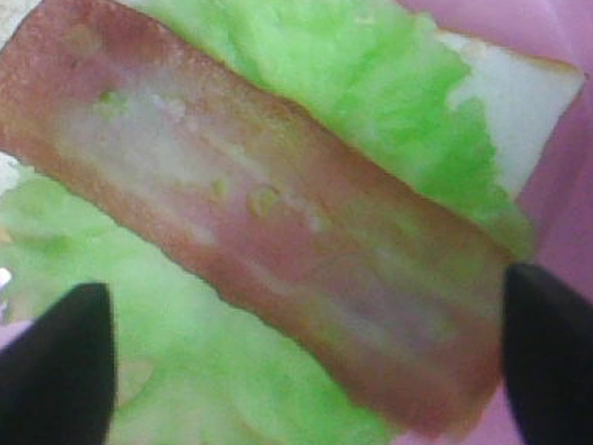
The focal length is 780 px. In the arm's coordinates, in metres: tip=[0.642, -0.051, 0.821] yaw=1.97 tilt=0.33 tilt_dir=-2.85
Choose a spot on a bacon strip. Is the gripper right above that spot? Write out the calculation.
Bacon strip: at (200, 161)
Spot straight below the gripper: (283, 258)
Gap right in the picture ~ -0.019 m
Gap up in the picture ~ 0.021 m
Picture right, in the arm's axes = (cos(yaw), sin(yaw)) = (cos(1.97), sin(1.97)) = (-0.389, 0.921)
Picture up, in the arm's axes = (-sin(yaw), cos(yaw)) = (-0.921, -0.389)
Move = gap right * picture right + gap up * picture up = -0.019 * (-0.389, 0.921) + 0.021 * (-0.921, -0.389) = (-0.012, -0.026) m
Goal = tip + move = (0.642, -0.051) + (-0.012, -0.026) = (0.630, -0.077) m
Distance to move = sqrt((-0.012)**2 + (-0.026)**2) = 0.029 m
Lined up (within 0.02 m)? 0.029 >= 0.02, so no
